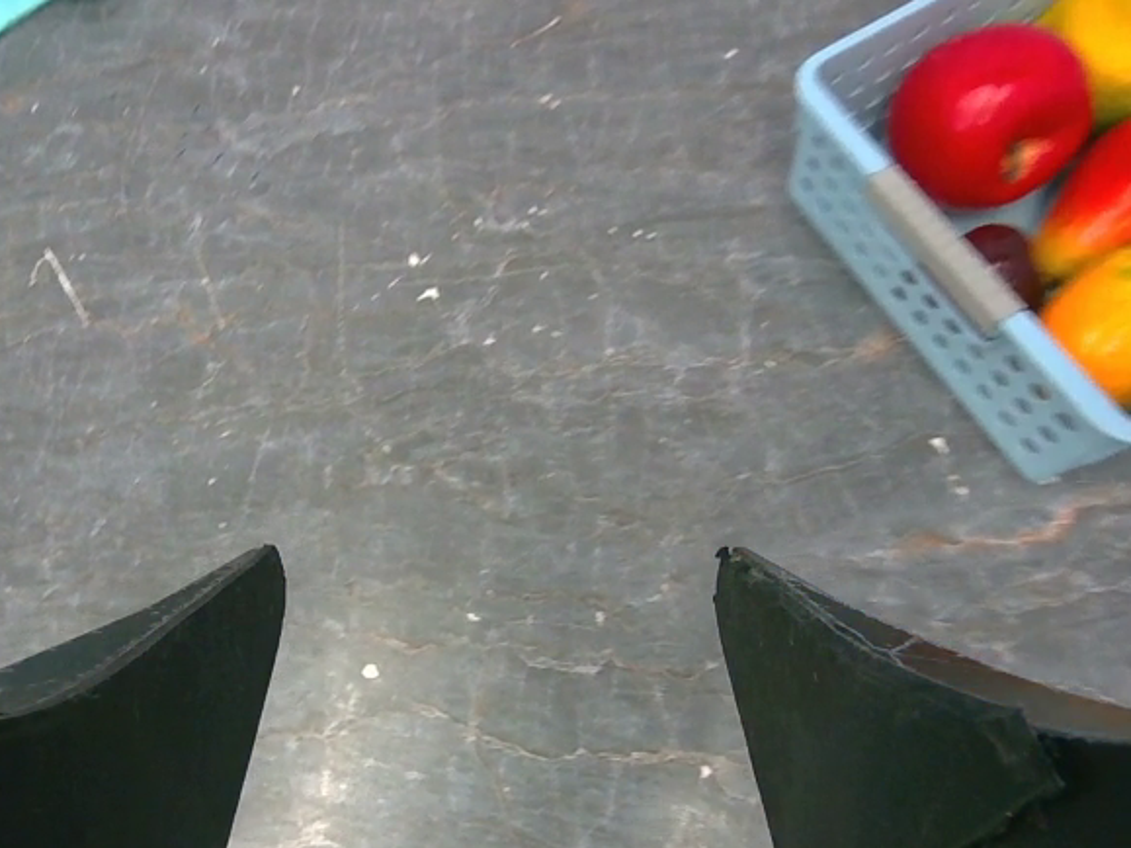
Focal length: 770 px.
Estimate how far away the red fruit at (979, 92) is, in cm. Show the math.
Physical size ≈ 7.8 cm
Edges: (952, 38), (1029, 191)
Size in the image = √((1029 - 952)² + (191 - 38)²) = 171 px
Depth = focal length · physical size / size in the image = 770 · 7.8 / 171 = 35.1 cm
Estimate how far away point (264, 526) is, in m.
0.392
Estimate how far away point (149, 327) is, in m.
0.442
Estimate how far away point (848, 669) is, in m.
0.091
